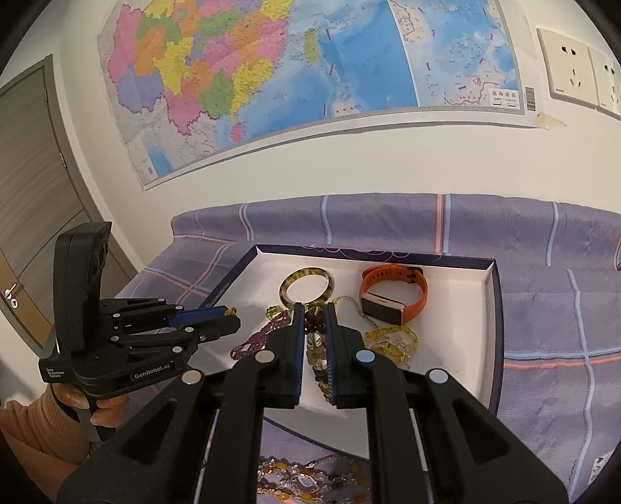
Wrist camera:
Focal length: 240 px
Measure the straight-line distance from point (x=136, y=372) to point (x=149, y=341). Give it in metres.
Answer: 0.031 m
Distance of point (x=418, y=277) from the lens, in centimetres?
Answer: 21.7 cm
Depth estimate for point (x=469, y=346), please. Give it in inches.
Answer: 6.1 in
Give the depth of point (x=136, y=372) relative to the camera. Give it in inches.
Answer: 3.9 in
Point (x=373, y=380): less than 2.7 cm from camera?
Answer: no
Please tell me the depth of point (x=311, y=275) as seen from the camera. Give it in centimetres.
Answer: 28.7 cm
